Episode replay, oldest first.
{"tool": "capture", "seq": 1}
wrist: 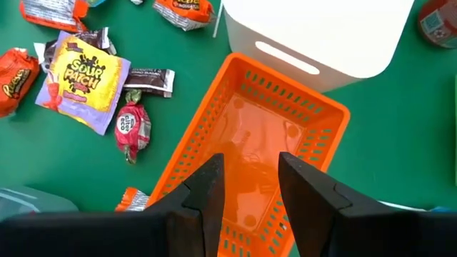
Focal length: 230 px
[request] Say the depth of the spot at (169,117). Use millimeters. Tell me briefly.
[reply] Looks like 244 mm.
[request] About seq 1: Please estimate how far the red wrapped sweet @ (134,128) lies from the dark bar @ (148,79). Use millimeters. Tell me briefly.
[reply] approx 53 mm
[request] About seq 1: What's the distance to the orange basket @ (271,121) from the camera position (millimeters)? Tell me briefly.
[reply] Looks like 244 mm.
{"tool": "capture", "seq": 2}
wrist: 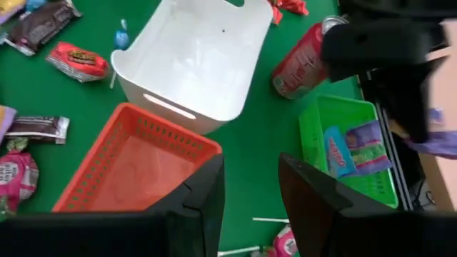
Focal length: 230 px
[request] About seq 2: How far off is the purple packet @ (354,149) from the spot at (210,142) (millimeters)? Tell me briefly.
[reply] They're about 231 mm apart.
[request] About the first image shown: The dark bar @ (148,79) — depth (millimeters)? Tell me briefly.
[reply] It's about 235 mm away.
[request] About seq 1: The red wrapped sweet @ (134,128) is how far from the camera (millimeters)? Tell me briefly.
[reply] Somewhere near 223 mm.
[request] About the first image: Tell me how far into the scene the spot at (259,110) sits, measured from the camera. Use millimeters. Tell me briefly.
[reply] Close to 244 mm.
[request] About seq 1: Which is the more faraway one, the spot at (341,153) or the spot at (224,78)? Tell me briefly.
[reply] That's the spot at (341,153).
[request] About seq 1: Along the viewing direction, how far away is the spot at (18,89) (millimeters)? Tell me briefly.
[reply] Close to 228 mm.
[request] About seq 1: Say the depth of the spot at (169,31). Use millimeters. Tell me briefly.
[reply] About 256 mm from the camera.
